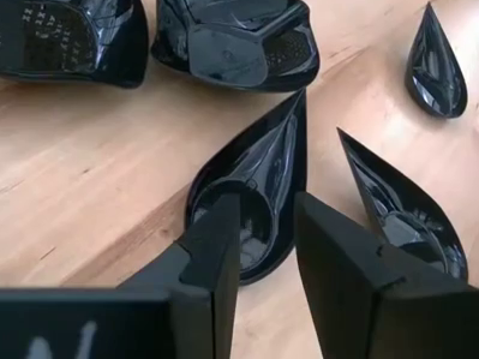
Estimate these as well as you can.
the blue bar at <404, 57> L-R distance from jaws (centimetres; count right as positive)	No blue bar in this image
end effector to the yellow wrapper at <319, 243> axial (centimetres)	Not in view
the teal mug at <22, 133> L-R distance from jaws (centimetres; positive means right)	Teal mug not visible
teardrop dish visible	True
